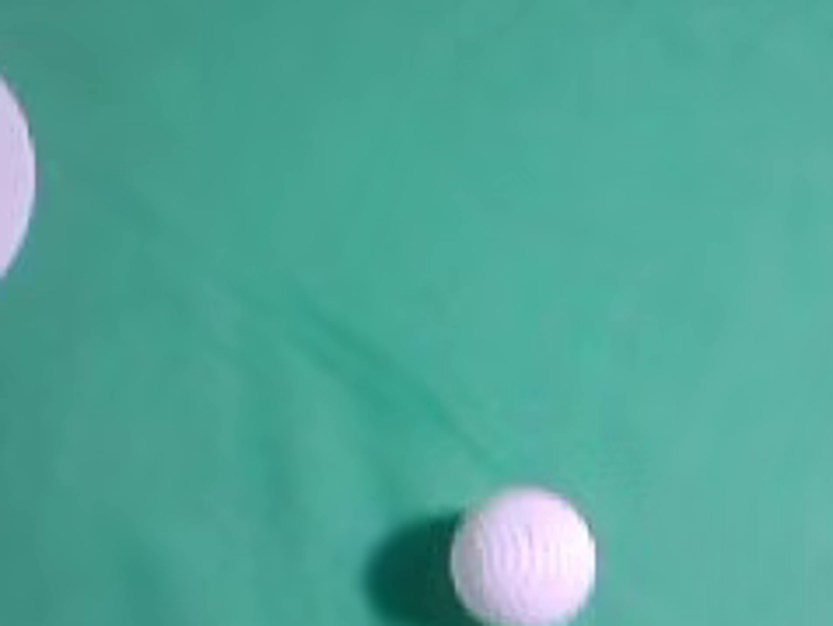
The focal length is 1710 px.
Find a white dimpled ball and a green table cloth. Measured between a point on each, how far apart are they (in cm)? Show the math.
White dimpled ball: at (523, 554), depth ≈ 46.8 cm
Green table cloth: at (796, 82), depth ≈ 56.8 cm
Gap in the image plane ≈ 17.4 cm
Depth gap = 56.8 - 46.8 = 10.0 cm
Straight-line distance = √(gap in the image plane² + depth gap²) = √(17.4² + 10.0²) = 20.1 cm
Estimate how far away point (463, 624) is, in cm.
50.5
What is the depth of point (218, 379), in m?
0.54
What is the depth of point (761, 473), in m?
0.52
